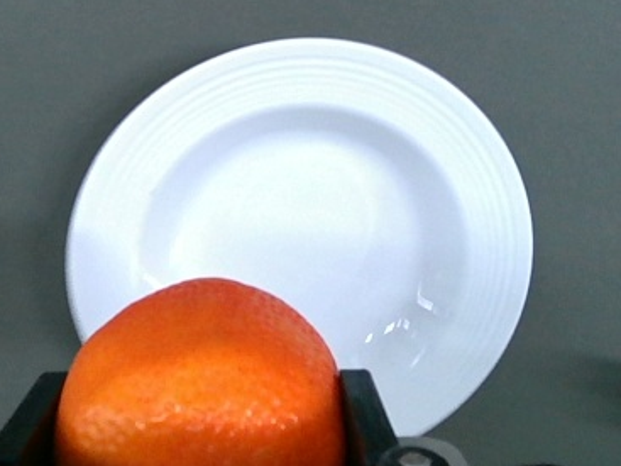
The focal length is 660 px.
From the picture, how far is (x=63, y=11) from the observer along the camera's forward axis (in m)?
0.287

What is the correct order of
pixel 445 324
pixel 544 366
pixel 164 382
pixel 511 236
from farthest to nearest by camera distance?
pixel 544 366
pixel 445 324
pixel 511 236
pixel 164 382

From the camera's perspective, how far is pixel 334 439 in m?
0.144

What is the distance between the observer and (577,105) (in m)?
0.335

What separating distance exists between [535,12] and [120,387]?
0.272 metres

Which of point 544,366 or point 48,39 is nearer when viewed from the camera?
point 48,39

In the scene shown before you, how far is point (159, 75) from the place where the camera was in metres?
0.303

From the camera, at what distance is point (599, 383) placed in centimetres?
39.4

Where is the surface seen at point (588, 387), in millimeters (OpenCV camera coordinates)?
(156, 86, 394)

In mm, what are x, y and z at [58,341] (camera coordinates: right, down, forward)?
(-134, 58, 343)

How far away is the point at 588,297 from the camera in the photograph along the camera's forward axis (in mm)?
374

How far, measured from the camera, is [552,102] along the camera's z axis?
0.333 metres

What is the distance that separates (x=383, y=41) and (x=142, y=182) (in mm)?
131

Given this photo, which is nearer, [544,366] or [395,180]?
[395,180]

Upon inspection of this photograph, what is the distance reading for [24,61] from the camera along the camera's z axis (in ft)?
0.959

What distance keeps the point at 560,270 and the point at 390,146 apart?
0.128m

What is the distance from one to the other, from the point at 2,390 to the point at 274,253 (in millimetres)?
168

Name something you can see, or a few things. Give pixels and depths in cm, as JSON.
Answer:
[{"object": "plate", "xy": [474, 190], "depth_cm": 30.7}]
